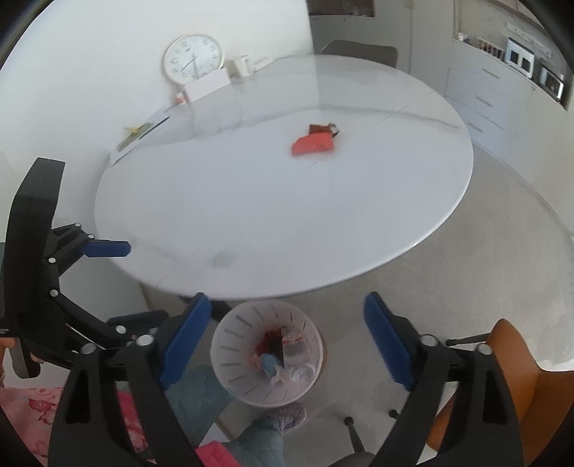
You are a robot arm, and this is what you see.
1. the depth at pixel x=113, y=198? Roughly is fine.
About 18 inches.
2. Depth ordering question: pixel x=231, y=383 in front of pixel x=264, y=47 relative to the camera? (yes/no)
Yes.
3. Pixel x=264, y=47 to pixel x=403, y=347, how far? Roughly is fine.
About 50 inches.
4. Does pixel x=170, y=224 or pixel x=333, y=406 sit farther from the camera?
Pixel x=333, y=406.
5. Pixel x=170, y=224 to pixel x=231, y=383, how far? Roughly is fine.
About 15 inches.
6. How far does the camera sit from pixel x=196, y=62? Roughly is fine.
About 26 inches.
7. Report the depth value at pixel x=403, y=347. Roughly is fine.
About 3 inches.
